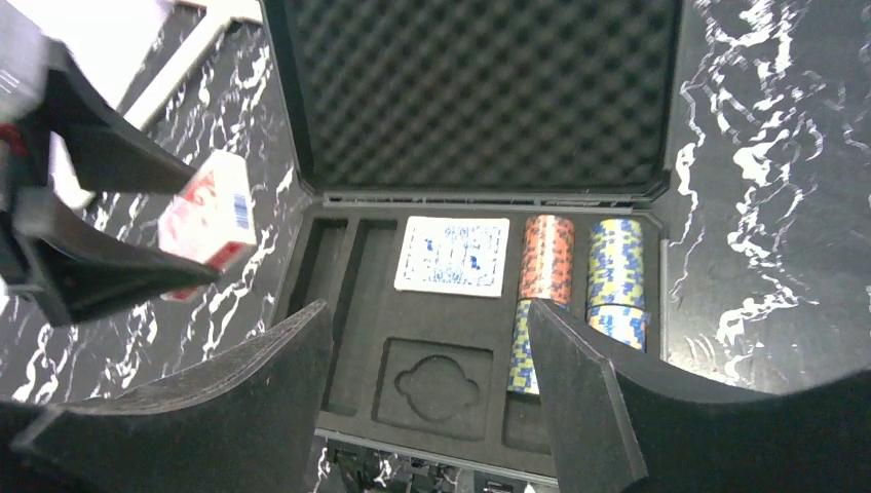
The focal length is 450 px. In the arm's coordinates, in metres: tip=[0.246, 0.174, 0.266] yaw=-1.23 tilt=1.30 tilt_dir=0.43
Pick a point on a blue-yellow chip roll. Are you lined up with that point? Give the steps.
Blue-yellow chip roll: pixel (615, 277)
Going straight down, the gripper lands at: (513, 380)
Error right in the picture ≈ 0.079 m
Error up in the picture ≈ 0.067 m
Picture right, in the arm's axes = (cos(yaw), sin(yaw)) = (cos(-1.23), sin(-1.23)) = (0.334, -0.942)
Picture up, in the arm's axes = (-sin(yaw), cos(yaw)) = (0.942, 0.334)
Move = error right × picture right + error up × picture up = 0.079 × (0.334, -0.942) + 0.067 × (0.942, 0.334) = (0.090, -0.052) m
Target = tip + move = (0.246, 0.174) + (0.090, -0.052) = (0.336, 0.122) m
Length of the move = √(0.090² + (-0.052)²) = 0.104 m
Lined up (within 0.02 m)? 0.104 ≥ 0.02, so no
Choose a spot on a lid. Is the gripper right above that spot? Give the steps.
Lid: pixel (482, 98)
Going straight down, the gripper lands at: (513, 380)
Error right in the picture ≈ -0.003 m
Error up in the picture ≈ 0.225 m
Picture right, in the arm's axes = (cos(yaw), sin(yaw)) = (cos(-1.23), sin(-1.23)) = (0.334, -0.942)
Picture up, in the arm's axes = (-sin(yaw), cos(yaw)) = (0.942, 0.334)
Move = error right × picture right + error up × picture up = -0.003 × (0.334, -0.942) + 0.225 × (0.942, 0.334) = (0.211, 0.078) m
Target = tip + move = (0.246, 0.174) + (0.211, 0.078) = (0.457, 0.252) m
Length of the move = √(0.211² + 0.078²) = 0.225 m
Lined up (within 0.02 m)? 0.225 ≥ 0.02, so no
